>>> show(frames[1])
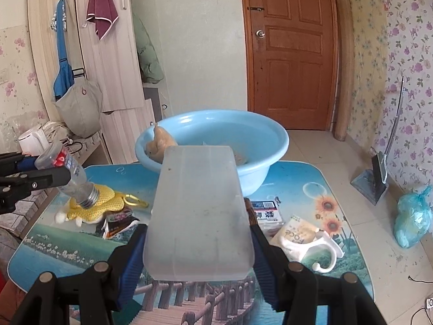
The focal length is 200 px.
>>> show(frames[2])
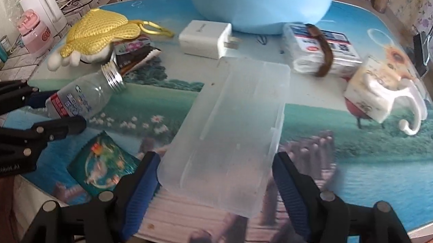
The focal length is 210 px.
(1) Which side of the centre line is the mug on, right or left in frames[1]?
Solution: left
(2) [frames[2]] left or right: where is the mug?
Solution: right
